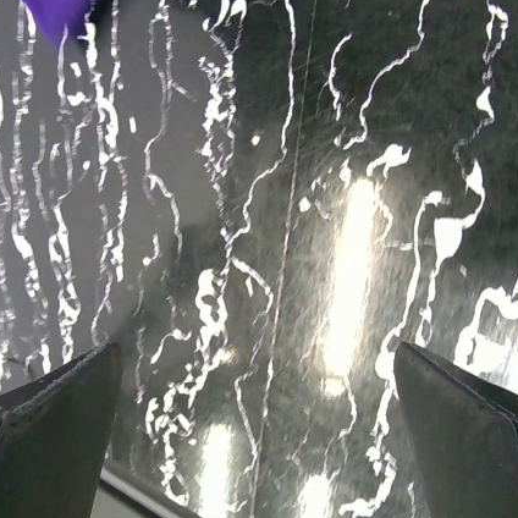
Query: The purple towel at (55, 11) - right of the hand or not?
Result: No.
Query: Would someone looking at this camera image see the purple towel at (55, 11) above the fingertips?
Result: Yes.
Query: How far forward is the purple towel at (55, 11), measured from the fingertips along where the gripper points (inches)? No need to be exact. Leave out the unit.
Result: 12
